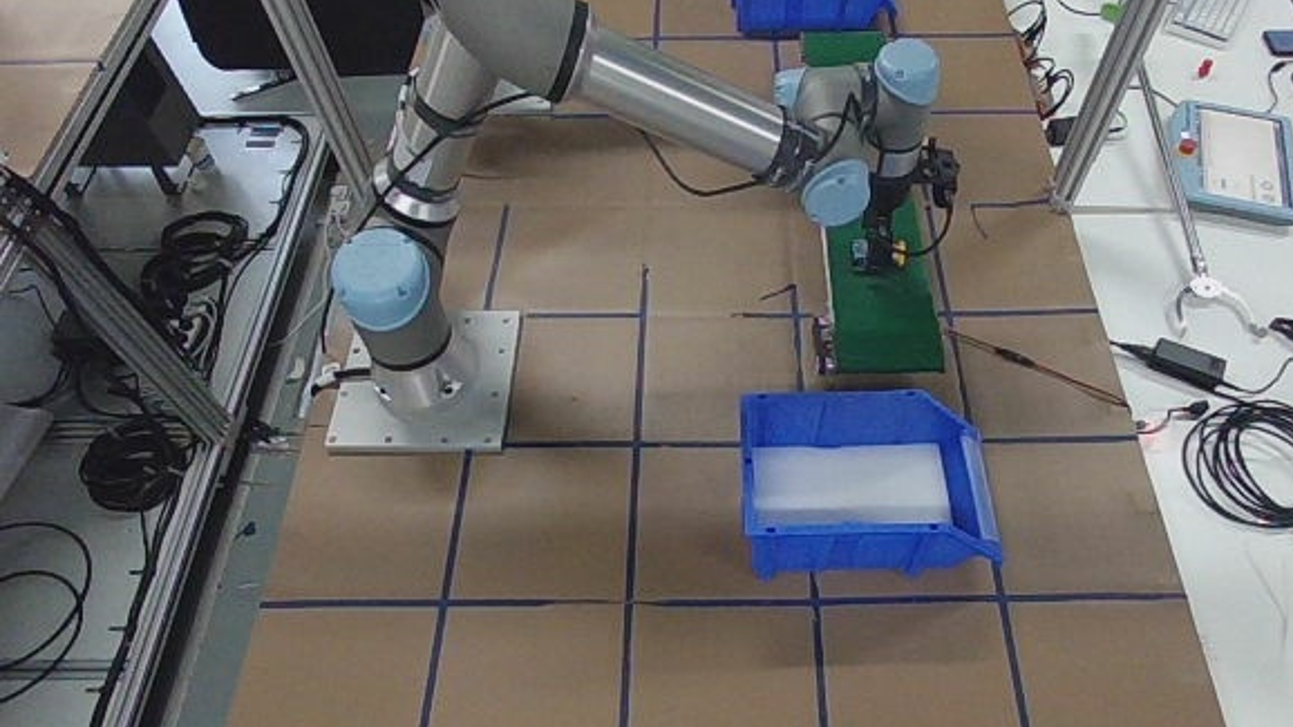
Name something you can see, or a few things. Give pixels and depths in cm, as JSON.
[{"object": "black power adapter", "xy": [1177, 356], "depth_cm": 132.7}, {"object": "aluminium frame post", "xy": [1146, 5], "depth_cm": 109.9}, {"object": "coiled black cable", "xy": [1213, 455], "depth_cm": 124.5}, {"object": "red black wire pair", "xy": [1018, 361], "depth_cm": 124.5}, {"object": "white foam pad right bin", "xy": [795, 484], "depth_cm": 111.4}, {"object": "teach pendant tablet", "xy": [1240, 162], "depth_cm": 152.7}]
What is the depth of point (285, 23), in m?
1.111
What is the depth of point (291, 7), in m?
1.104
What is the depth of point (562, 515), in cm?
112.7
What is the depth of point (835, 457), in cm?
113.7
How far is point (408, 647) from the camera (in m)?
1.034
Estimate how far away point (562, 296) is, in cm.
131.9
